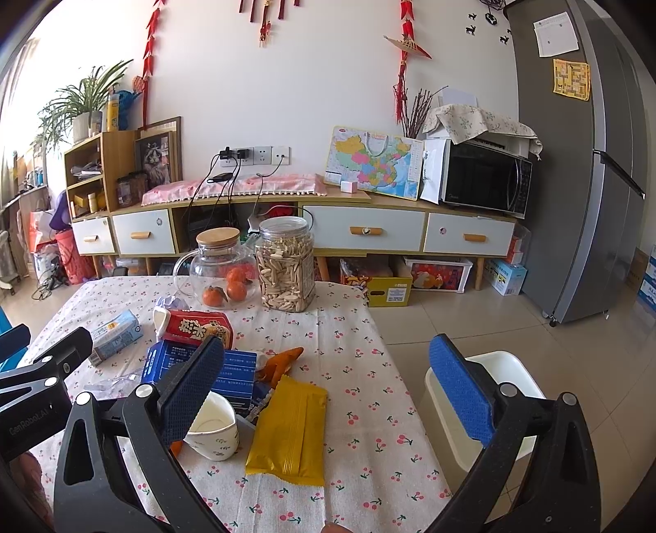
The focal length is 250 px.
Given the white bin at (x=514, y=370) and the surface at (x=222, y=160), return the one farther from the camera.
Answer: the surface at (x=222, y=160)
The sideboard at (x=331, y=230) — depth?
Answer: 37.0 inches
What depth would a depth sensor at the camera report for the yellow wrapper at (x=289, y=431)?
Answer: 8.4 inches
